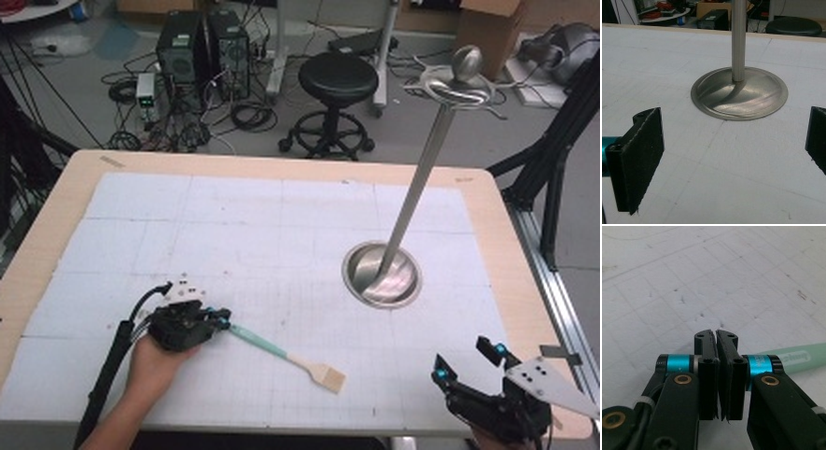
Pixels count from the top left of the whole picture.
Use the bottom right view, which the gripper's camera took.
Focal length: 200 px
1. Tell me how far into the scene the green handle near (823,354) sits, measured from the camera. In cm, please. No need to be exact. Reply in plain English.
The camera is separated from the green handle near (823,354) by 13 centimeters.
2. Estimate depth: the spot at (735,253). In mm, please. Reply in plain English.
Measured from the camera, the spot at (735,253) is 169 millimeters away.
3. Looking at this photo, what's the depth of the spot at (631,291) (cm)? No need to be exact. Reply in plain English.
The range from the camera to the spot at (631,291) is 13 centimeters.
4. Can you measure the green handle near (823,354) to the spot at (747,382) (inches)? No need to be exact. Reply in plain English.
Between the green handle near (823,354) and the spot at (747,382), the distance is 3 inches.
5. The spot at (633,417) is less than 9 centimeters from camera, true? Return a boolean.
true
